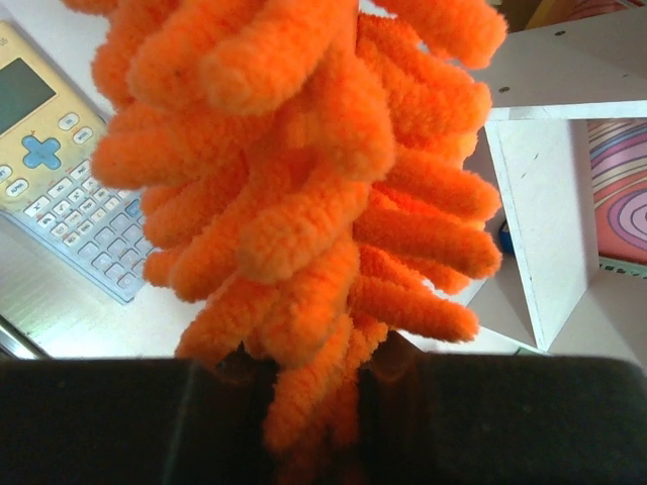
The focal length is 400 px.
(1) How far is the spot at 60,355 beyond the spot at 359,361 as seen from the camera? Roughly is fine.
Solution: 183 millimetres, approximately.
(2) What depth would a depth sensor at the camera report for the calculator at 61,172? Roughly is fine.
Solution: 234 millimetres, roughly.
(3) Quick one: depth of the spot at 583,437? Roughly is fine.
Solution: About 30 millimetres from the camera.
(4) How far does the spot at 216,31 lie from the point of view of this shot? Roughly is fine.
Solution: 63 millimetres, roughly.
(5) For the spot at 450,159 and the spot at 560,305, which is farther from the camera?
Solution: The spot at 560,305.
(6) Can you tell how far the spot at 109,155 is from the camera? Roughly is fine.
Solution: It's roughly 73 millimetres from the lens.
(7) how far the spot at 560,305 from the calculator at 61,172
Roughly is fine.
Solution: 505 millimetres
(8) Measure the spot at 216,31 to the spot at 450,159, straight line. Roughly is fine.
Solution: It comes to 55 millimetres.
